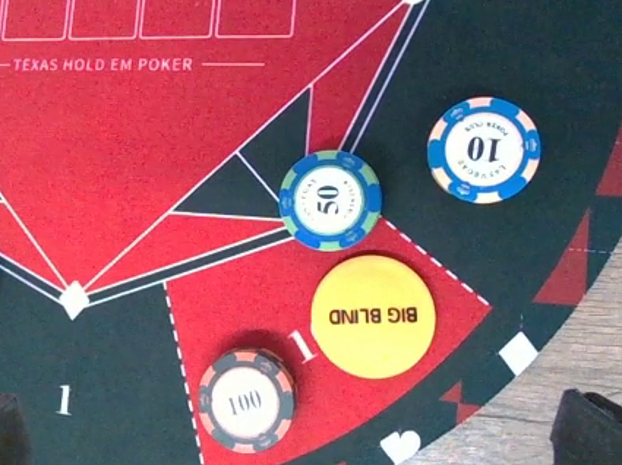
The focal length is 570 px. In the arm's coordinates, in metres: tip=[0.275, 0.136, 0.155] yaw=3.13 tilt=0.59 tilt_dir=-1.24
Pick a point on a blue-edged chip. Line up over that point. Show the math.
Blue-edged chip: at (485, 145)
Where the gripper would land: (364, 345)
Gap right in the picture: about 0.047 m
Gap up in the picture: about 0.077 m
Picture right, in the arm's axes = (cos(yaw), sin(yaw)) = (cos(3.13), sin(3.13)) = (-1.000, 0.012)
Picture up, in the arm's axes = (-sin(yaw), cos(yaw)) = (-0.012, -1.000)
Move = gap right * picture right + gap up * picture up = 0.047 * (-1.000, 0.012) + 0.077 * (-0.012, -1.000) = (-0.048, -0.076) m
Goal = tip + move = (0.275, 0.136) + (-0.048, -0.076) = (0.227, 0.060) m
Distance to move = sqrt((-0.048)^2 + (-0.076)^2) = 0.090 m
Lined up before the move (within 0.02 m)? 0.090 >= 0.02, so no
